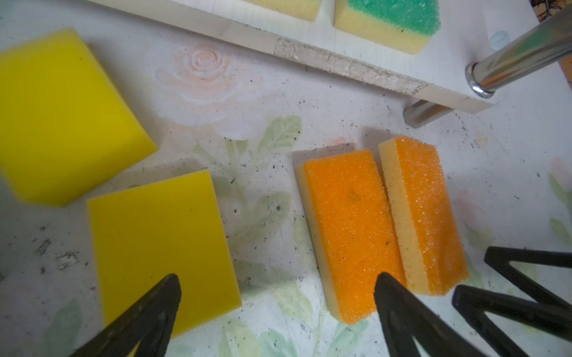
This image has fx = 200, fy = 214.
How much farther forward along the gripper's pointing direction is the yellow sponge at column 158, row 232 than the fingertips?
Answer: approx. 3.3 centimeters
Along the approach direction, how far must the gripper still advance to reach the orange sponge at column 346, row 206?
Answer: approx. 7.4 centimeters
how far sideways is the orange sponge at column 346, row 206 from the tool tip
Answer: right by 5.7 centimeters
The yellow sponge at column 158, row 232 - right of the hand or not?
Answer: no
